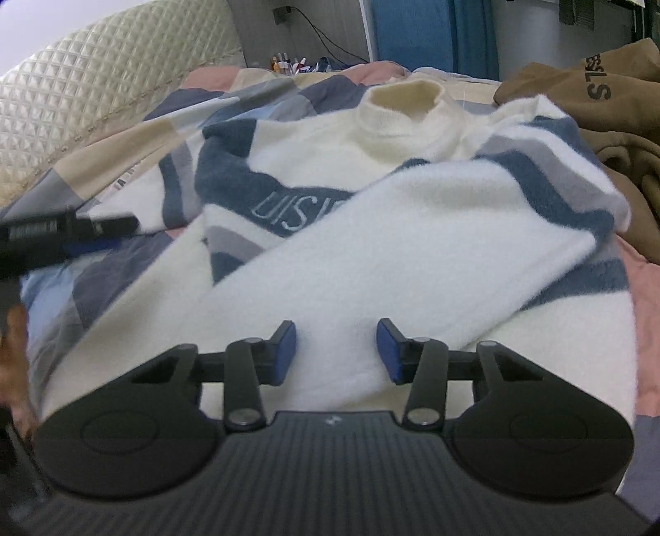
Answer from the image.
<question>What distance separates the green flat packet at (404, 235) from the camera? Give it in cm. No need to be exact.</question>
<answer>I can't answer that: there isn't a green flat packet in the photo.</answer>
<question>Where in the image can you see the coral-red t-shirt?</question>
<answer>I can't see the coral-red t-shirt here.</answer>
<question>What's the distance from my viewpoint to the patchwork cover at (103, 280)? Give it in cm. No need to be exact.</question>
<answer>31 cm</answer>
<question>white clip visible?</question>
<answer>no</answer>
